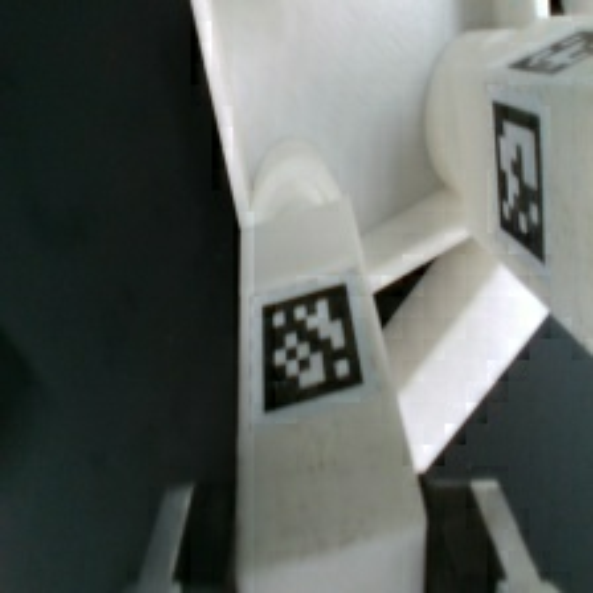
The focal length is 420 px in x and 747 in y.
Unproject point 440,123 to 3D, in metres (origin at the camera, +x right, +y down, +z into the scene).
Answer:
(0.051, -0.035, 0.153)

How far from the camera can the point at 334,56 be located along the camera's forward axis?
15.2 cm

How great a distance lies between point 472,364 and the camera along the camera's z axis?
0.15 meters

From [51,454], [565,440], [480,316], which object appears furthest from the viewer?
[565,440]

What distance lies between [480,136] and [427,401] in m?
0.05

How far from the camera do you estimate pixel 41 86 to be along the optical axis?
0.14 m

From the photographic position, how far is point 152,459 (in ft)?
0.57

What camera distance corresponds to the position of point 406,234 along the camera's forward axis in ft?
0.50

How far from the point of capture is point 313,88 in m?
0.15

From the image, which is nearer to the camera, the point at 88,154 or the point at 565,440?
the point at 88,154

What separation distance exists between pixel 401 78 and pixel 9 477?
7.02 inches

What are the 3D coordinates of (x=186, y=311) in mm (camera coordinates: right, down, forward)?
(-44, 4, 163)

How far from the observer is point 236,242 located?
0.16 m

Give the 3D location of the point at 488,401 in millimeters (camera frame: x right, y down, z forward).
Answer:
(82, 27, 182)

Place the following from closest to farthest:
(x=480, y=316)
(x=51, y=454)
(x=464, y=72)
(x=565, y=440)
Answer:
1. (x=464, y=72)
2. (x=480, y=316)
3. (x=51, y=454)
4. (x=565, y=440)

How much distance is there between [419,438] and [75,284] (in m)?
0.13

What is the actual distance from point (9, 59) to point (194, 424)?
9.8cm

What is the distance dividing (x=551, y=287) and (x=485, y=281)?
33 mm

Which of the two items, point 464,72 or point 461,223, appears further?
point 461,223

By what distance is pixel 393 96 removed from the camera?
0.16m

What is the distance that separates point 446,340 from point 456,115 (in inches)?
1.71

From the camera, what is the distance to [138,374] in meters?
0.17
